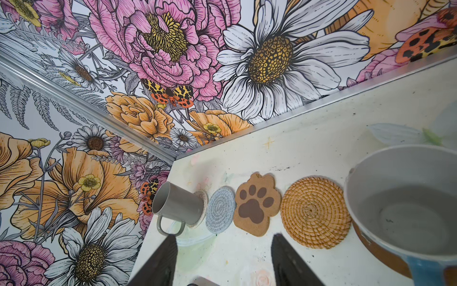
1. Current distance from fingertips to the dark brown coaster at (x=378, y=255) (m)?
0.218 meters
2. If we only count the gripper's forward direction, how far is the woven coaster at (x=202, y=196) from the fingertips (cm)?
31.4 centimeters
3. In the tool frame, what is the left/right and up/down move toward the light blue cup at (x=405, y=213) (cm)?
right by 21.0 centimeters, down by 5.3 centimeters
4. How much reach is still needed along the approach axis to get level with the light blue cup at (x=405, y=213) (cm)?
7.0 centimeters
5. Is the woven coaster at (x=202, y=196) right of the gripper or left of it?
left
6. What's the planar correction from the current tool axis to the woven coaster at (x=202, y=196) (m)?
left by 0.059 meters, down by 0.244 meters
